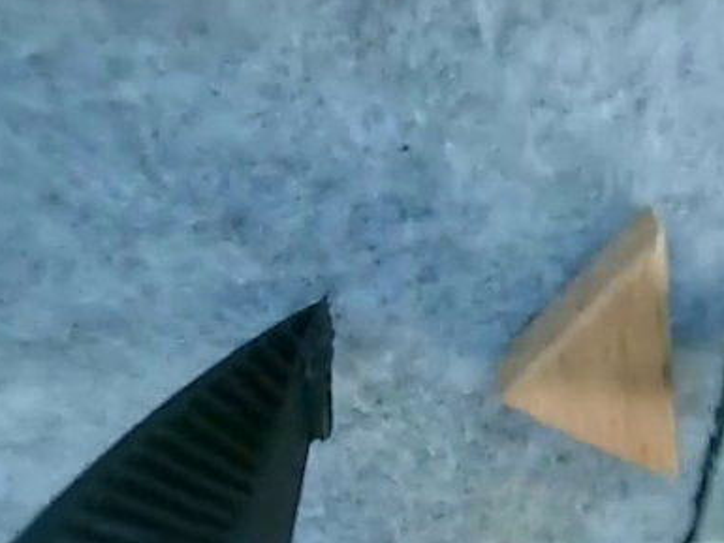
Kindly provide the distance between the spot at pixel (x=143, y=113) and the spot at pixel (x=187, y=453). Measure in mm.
about 40 mm

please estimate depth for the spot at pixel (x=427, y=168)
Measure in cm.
about 10.5 cm

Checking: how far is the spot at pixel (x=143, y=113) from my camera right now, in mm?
about 102 mm

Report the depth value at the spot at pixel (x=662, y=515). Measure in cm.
about 14.3 cm

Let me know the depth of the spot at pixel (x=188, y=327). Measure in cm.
about 12.1 cm

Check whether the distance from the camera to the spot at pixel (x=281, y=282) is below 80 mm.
no

